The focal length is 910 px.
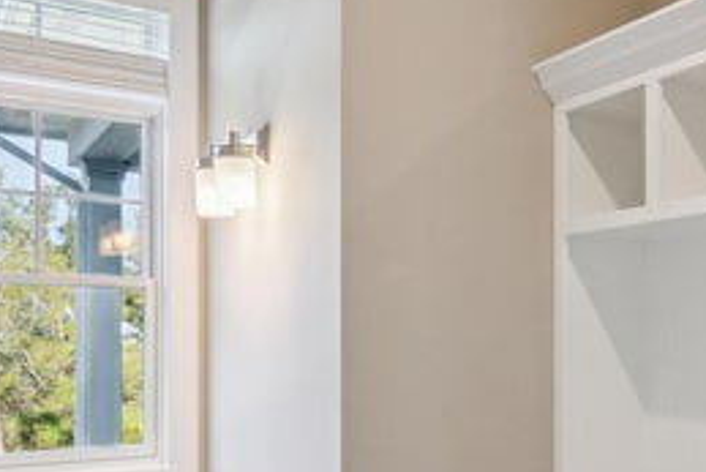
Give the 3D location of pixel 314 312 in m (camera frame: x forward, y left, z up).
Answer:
(2.34, 0.09, -0.19)

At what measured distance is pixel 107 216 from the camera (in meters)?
3.36

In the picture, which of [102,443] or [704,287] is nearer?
[704,287]

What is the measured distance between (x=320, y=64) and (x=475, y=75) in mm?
386

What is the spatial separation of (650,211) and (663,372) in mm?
558

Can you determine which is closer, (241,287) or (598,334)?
(598,334)

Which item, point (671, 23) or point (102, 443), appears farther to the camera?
point (102, 443)

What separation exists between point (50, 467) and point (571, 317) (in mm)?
1809

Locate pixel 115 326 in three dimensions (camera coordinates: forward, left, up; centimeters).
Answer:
(333, 78, -32)

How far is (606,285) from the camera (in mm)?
2418

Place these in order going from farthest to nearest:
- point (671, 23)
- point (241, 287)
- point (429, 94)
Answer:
point (241, 287), point (429, 94), point (671, 23)

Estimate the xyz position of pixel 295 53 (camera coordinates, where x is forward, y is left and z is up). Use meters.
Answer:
(2.55, 0.13, 0.47)

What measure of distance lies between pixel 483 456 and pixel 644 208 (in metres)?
0.75

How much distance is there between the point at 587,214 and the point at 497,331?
406 millimetres

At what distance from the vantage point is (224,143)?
112 inches

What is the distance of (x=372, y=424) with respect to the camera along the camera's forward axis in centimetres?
217

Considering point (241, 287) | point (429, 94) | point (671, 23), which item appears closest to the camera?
point (671, 23)

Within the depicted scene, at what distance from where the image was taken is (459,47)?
7.82 feet

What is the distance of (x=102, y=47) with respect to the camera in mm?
3337

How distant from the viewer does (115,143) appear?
340 cm

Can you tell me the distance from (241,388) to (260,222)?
1.71 ft

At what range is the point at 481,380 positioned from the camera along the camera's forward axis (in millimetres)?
2304

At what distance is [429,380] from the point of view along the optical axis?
2.25 metres
